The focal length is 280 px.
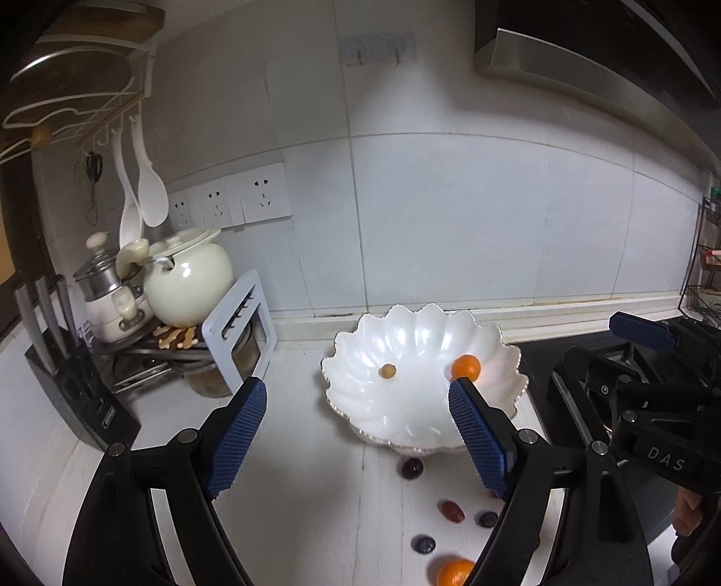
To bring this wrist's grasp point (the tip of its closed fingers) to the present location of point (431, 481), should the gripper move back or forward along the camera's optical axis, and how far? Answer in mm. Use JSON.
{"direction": "forward", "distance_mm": 147}

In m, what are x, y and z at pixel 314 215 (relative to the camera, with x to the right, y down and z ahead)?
(-0.070, -0.147, 0.430)

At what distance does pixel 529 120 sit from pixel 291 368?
1.954ft

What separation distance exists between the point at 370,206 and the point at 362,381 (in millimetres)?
271

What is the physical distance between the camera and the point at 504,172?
1.196ft

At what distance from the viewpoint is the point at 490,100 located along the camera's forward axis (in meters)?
0.303

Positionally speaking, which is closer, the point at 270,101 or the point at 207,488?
the point at 207,488

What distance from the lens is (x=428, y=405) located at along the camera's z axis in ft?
1.223

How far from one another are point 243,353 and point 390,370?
0.785ft

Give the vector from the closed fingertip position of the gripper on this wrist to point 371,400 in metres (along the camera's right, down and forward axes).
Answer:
(0.021, 0.102, 0.257)

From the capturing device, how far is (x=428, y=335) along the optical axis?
47.2 centimetres

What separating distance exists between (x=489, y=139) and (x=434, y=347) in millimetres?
362

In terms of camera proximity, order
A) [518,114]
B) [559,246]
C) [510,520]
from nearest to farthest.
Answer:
[510,520], [518,114], [559,246]

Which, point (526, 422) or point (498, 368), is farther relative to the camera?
point (498, 368)

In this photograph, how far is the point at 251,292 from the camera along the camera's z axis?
45.2 centimetres

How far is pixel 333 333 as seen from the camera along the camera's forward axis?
1.745 feet

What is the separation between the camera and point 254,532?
227 millimetres

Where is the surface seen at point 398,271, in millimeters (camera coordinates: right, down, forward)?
(70, -61, 474)

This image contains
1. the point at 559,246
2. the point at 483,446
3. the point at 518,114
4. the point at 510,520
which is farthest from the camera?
the point at 559,246

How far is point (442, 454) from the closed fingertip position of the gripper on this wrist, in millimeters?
259

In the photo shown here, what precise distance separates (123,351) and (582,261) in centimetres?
88.4

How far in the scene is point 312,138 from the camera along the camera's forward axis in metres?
0.362

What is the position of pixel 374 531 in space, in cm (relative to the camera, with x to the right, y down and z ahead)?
(1.8, 24.7, 23.0)

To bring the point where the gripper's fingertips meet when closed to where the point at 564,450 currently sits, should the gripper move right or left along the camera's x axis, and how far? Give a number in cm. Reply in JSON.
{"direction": "right", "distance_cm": 6.5}

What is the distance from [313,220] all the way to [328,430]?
324mm

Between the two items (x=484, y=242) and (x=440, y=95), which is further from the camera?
(x=484, y=242)

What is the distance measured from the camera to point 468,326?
445 millimetres
